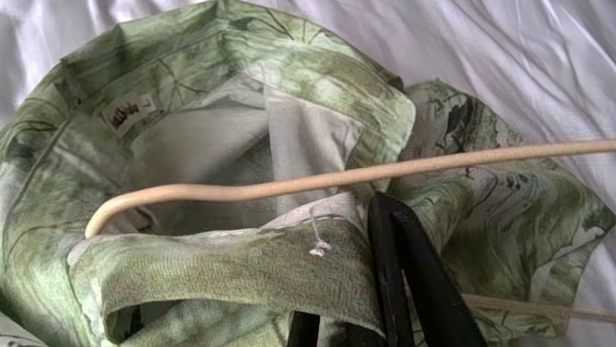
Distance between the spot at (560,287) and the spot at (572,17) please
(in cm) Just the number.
27.4

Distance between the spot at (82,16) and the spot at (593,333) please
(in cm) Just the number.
40.1

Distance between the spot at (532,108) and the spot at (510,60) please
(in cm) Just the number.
4.4

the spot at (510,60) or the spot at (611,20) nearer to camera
spot at (510,60)

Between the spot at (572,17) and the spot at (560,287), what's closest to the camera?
spot at (560,287)

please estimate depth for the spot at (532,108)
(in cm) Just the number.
49.2

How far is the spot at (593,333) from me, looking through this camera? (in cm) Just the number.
42.1

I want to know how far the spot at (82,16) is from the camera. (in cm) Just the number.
36.7

